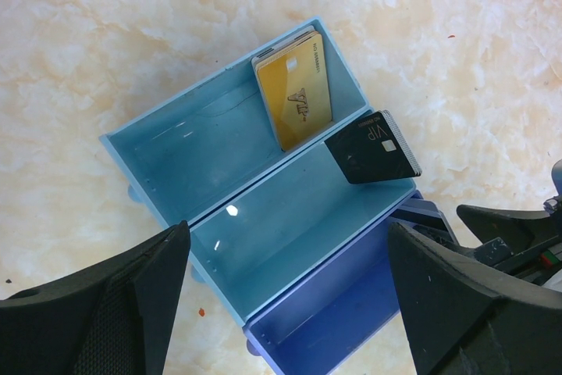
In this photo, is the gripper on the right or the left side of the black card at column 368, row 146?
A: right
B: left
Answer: B
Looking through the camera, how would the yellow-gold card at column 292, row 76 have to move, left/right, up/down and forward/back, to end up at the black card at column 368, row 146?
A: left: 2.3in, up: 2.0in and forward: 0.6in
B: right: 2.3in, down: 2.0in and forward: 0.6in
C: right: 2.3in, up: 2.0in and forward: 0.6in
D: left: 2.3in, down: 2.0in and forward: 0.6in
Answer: B
